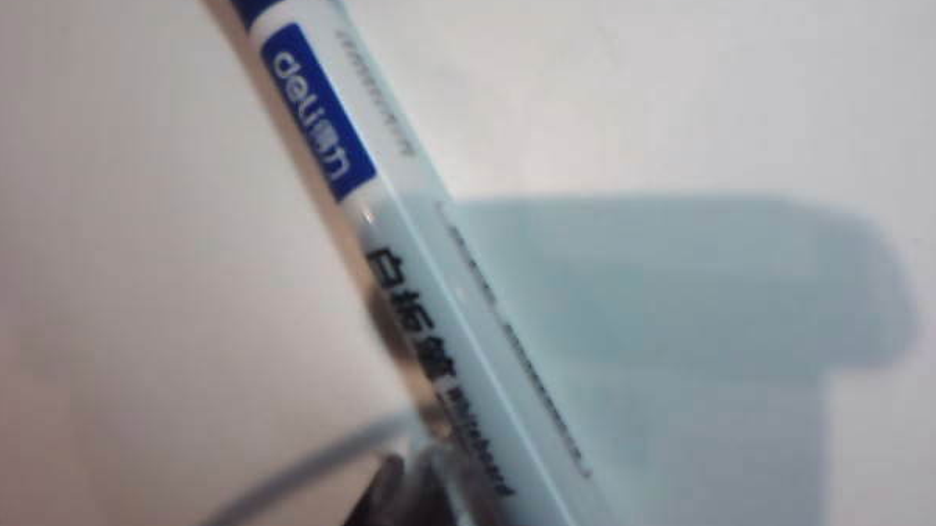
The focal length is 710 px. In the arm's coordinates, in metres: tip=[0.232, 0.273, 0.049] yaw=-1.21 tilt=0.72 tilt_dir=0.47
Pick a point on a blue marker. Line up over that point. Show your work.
Blue marker: at (329, 142)
Where the gripper would land: (432, 438)
Error right in the picture ≈ -0.015 m
Error up in the picture ≈ 0.045 m
Picture right, in the arm's axes = (cos(yaw), sin(yaw)) = (cos(-1.21), sin(-1.21)) = (0.353, -0.936)
Picture up, in the arm's axes = (-sin(yaw), cos(yaw)) = (0.936, 0.353)
Move = error right * picture right + error up * picture up = -0.015 * (0.353, -0.936) + 0.045 * (0.936, 0.353) = (0.037, 0.030) m
Target = tip + move = (0.232, 0.273) + (0.037, 0.030) = (0.269, 0.303) m
Length of the move = sqrt(0.037^2 + 0.030^2) = 0.048 m
Lined up before moving (within 0.02 m)? 0.048 >= 0.02, so no
